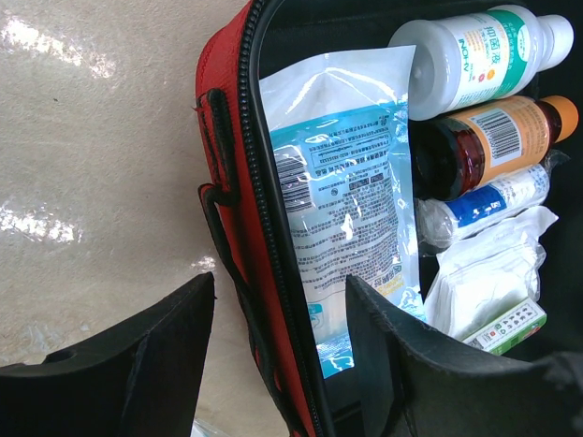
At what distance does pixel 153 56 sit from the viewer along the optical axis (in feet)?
0.533

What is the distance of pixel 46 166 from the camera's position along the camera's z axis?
0.157 meters

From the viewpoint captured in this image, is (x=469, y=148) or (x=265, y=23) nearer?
(x=265, y=23)

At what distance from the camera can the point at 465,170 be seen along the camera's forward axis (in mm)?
178

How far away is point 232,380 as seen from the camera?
21.5cm

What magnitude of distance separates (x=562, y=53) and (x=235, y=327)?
9.25 inches

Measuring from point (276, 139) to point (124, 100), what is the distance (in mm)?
69

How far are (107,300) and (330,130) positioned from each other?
0.136m

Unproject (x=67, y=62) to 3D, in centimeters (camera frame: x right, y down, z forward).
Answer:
(-9.3, -6.5, 15.2)

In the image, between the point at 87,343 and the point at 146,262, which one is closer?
the point at 87,343

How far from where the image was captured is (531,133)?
18.7 centimetres

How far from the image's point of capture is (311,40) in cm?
17.7

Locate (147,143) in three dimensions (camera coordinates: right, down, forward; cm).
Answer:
(-6.7, -3.5, 17.0)

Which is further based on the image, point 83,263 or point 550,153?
point 550,153

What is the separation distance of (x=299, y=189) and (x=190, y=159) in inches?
2.19

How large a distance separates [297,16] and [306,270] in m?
0.121

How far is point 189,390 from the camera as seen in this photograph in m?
0.111

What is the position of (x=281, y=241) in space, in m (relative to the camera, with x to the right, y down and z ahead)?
(-0.003, 0.007, 0.112)

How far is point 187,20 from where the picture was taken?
164 mm

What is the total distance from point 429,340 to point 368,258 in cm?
11.8

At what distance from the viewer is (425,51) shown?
0.163 meters

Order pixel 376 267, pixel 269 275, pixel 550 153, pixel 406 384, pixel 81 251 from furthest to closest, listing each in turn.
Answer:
pixel 550 153 > pixel 376 267 > pixel 81 251 > pixel 269 275 > pixel 406 384

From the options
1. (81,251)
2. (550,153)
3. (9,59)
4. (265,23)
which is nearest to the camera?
(265,23)
